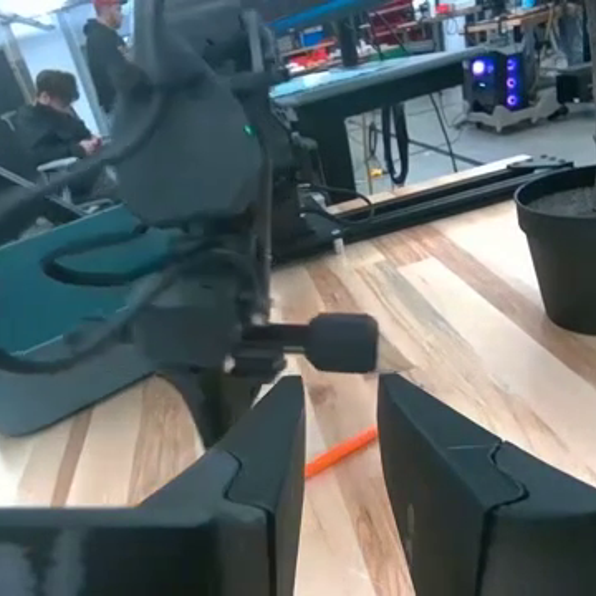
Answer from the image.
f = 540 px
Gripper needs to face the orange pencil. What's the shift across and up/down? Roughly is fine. Needs 32 mm to the right and 154 mm down to point at the orange pencil.
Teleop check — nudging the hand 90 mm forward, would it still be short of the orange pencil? yep
